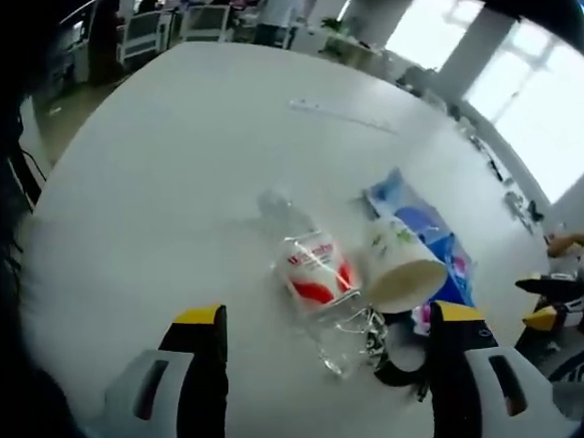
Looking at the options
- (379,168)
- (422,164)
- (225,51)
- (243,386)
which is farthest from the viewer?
(225,51)

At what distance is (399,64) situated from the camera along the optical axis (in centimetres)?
252.7

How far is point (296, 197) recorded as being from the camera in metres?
0.25

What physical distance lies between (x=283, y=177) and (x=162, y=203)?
0.15 m

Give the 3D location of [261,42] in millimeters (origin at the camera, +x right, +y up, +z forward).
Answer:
(-444, 2058, 1857)

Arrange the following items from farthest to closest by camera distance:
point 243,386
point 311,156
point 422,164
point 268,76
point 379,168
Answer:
point 268,76, point 422,164, point 379,168, point 311,156, point 243,386

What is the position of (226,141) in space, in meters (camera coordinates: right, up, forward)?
(-0.095, 0.108, 0.278)

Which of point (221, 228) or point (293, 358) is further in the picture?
point (221, 228)

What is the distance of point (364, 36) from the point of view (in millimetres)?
3233

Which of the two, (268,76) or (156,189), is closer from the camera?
(156,189)

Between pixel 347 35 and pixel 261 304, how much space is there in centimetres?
361.8

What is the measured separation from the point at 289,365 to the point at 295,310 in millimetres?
51

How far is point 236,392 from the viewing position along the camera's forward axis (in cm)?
12.4

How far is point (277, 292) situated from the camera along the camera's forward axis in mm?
184

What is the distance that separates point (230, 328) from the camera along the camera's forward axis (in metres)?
0.16

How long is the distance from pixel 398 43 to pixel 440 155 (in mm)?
3905

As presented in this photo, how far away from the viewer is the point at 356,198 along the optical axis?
277 millimetres

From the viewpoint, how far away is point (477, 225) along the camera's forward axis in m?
0.34

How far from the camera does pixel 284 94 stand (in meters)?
0.41

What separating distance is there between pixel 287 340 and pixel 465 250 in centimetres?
34.0

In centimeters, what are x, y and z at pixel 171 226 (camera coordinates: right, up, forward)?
(-12.3, -0.7, 19.2)

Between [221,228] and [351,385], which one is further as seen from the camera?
[221,228]

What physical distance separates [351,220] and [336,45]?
402.4 centimetres
